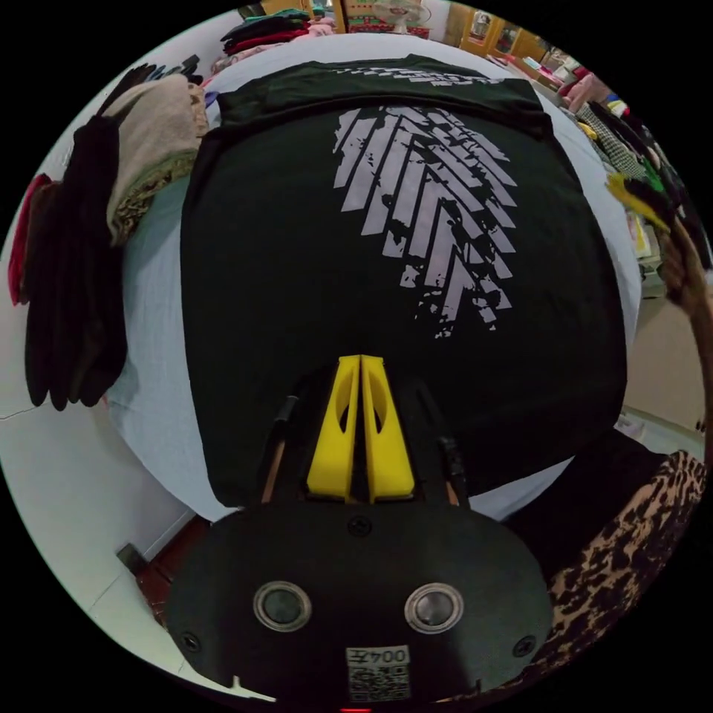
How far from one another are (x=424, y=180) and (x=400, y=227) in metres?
0.07

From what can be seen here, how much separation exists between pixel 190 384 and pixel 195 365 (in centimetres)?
2.6

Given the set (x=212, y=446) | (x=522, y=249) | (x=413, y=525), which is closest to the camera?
(x=413, y=525)

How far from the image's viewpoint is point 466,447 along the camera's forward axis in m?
0.18

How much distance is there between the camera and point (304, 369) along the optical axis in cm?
18.1

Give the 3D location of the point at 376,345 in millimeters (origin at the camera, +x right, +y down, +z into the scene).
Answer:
(15, -15, 174)

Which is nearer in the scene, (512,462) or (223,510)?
(512,462)

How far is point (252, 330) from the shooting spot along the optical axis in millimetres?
180

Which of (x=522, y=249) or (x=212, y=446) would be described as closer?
(x=522, y=249)

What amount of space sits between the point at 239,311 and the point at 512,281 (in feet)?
0.86

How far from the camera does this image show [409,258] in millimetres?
164

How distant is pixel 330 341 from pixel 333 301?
1.32 inches

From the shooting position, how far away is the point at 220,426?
0.19 m

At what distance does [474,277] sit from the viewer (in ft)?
0.53

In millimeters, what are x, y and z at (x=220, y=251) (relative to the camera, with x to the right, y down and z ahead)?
(-144, -118, 173)

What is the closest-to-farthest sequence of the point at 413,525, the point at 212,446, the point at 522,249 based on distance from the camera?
the point at 413,525
the point at 522,249
the point at 212,446

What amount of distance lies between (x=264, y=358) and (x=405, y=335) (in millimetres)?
128

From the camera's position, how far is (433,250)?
0.529ft

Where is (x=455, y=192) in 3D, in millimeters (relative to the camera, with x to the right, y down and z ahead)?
(96, -168, 151)

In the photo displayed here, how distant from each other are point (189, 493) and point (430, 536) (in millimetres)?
384

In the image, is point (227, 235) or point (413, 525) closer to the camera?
point (413, 525)

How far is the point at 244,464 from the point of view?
19.7cm

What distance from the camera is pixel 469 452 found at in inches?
7.02
